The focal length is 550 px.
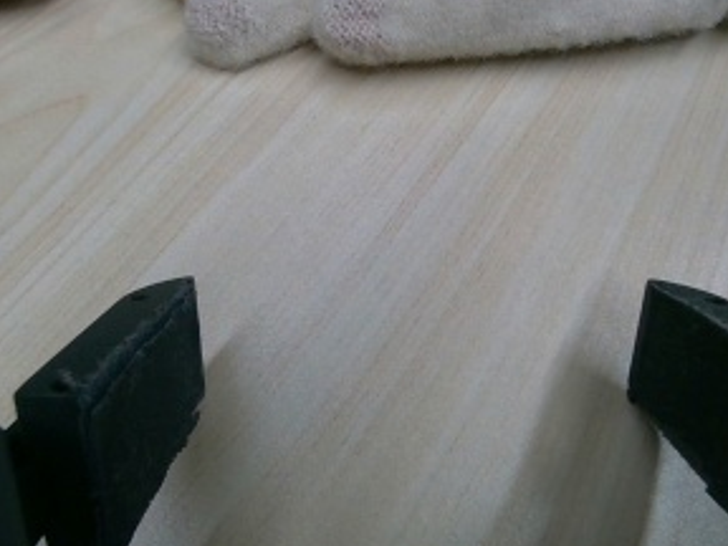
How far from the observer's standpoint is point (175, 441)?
3.08 inches

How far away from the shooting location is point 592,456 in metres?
0.097

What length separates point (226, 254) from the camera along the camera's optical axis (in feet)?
0.382

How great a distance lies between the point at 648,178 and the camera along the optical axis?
127 millimetres

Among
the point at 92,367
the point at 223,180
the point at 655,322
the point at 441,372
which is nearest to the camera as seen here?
the point at 92,367

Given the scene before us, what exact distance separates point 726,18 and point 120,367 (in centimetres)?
17.6

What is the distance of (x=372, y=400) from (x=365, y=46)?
0.085 metres

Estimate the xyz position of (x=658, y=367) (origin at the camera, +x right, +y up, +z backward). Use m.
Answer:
(0.045, -0.014, -0.082)

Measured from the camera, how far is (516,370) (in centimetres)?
10.4

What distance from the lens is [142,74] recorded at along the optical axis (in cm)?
14.2

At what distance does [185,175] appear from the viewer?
0.126 m

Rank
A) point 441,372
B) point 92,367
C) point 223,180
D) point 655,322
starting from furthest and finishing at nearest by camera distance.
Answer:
1. point 223,180
2. point 441,372
3. point 655,322
4. point 92,367

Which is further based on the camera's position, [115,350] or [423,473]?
[423,473]

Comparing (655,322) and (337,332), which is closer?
(655,322)

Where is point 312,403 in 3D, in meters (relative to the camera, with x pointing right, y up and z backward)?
(-0.010, -0.024, -0.101)

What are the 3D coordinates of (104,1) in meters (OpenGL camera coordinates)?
(-0.074, 0.078, -0.156)

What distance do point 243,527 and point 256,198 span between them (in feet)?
0.222

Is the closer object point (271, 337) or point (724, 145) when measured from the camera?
point (271, 337)

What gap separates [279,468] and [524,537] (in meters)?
0.043

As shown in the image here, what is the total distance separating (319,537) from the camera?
0.090 meters

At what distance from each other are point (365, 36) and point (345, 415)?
8.9cm

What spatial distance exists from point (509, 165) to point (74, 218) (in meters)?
0.099

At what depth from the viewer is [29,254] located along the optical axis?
0.381 ft
